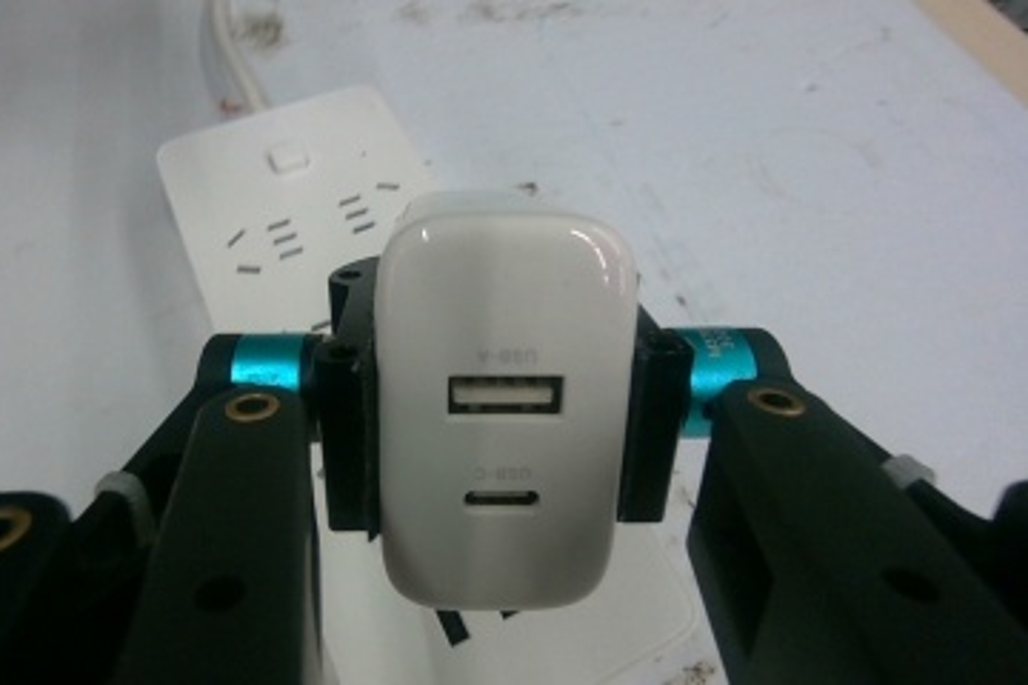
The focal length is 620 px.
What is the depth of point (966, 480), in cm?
19.8
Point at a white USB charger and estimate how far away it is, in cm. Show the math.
Position in the image: (506, 415)
Edge pixels: (506, 212), (506, 609)
Apparent span = 609 - 212 = 397 px
Real span: about 5.3 cm
Distance from the camera = focal length * real span / apparent span = 620 * 5.3 / 397 = 8.3 cm
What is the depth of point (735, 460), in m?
0.067
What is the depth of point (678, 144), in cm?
27.0
